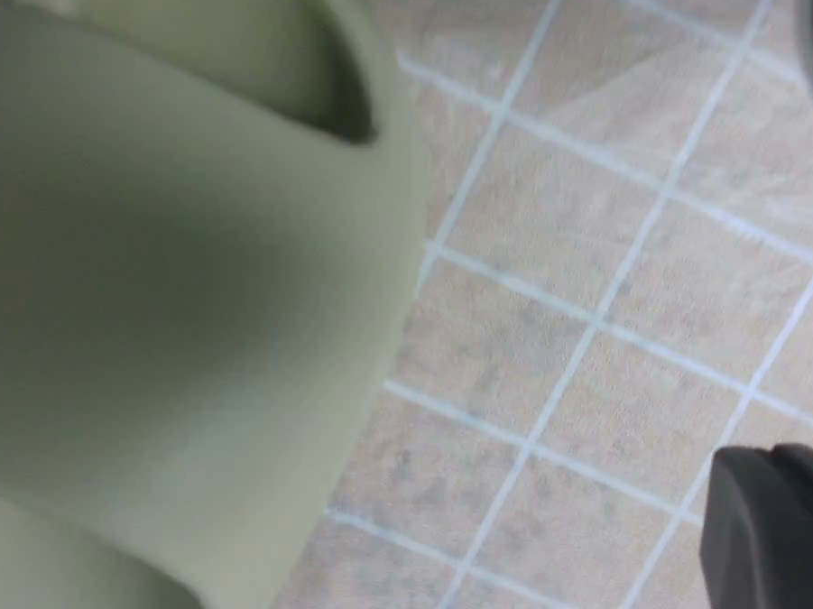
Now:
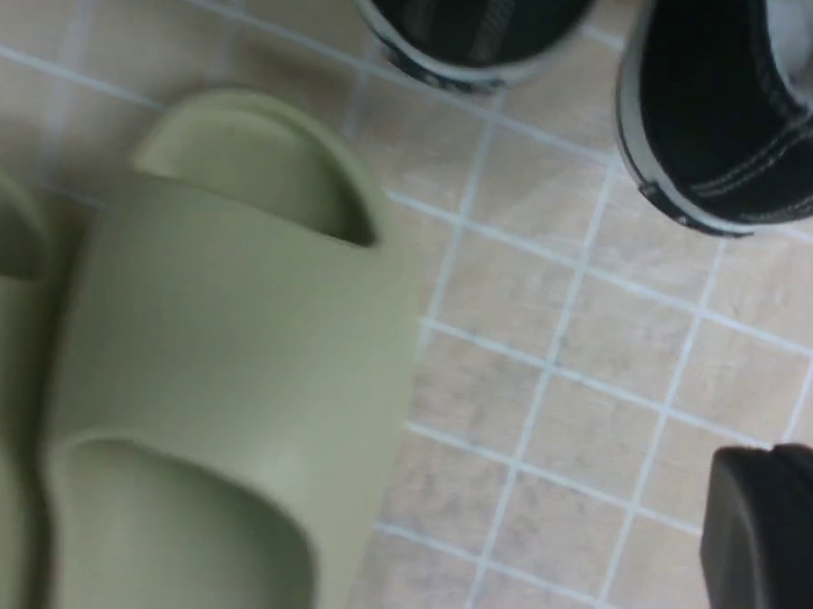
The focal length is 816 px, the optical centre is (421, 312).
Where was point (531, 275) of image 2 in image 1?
[593, 193]
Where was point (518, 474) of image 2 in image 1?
[530, 458]
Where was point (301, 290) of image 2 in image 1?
[241, 207]
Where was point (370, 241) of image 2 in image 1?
[365, 134]
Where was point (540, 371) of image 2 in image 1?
[583, 327]
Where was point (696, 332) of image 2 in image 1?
[812, 292]
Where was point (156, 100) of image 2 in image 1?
out of view
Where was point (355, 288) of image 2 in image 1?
[329, 206]
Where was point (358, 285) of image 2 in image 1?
[336, 202]
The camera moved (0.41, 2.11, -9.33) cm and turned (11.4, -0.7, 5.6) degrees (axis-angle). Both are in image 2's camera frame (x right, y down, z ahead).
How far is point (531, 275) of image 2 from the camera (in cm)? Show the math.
In image 1: (593, 193)
Lens distortion: small
Without the rotation = (593, 193) rotated by (-11.4, 0.7, -5.6) degrees = (597, 339)
Shift in x = 597 - 531 = 66 px
Pixels from centre = 597 - 421 = 176 px
Depth = (focal length × move right - pixels from centre × move ahead) / shift = (816 × 0.41 - 176 × (-9.33)) / 66 = (334.56 - (-1642.08)) / 66 = 1976.64 / 66 = 29.9 cm
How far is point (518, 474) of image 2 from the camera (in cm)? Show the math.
In image 1: (530, 458)
Lens distortion: small
Without the rotation = (530, 458) rotated by (-11.4, 0.7, -5.6) degrees = (569, 621)
Shift in y = 621 - 474 = 147 px
Pixels from centre = 621 - 312 = 309 px
Depth = (focal length × move down - pixels from centre × move ahead) / shift = (816 × 2.11 - 309 × (-9.33)) / 147 = (1721.76 - (-2882.97)) / 147 = 4604.73 / 147 = 31.3 cm
